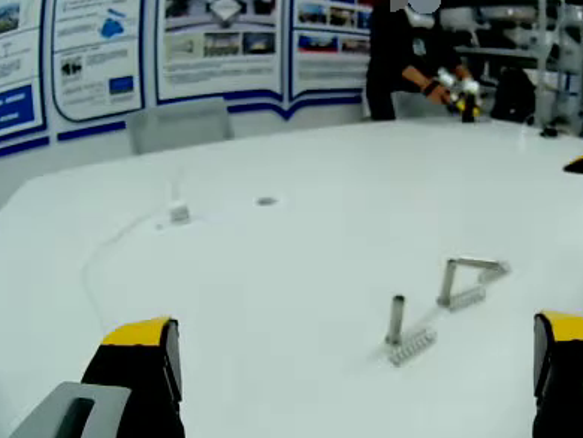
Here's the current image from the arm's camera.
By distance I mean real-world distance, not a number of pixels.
1. If I drew a straight line from the spot at <299, 81> to the spot at <558, 253>, how long would it be?
approx 229.5 centimetres
2. The spot at <97, 103> is how far from the spot at <311, 326>?
Just about 210.5 centimetres.
3. Depth to the spot at <311, 326>, please.
Roughly 32.2 centimetres.
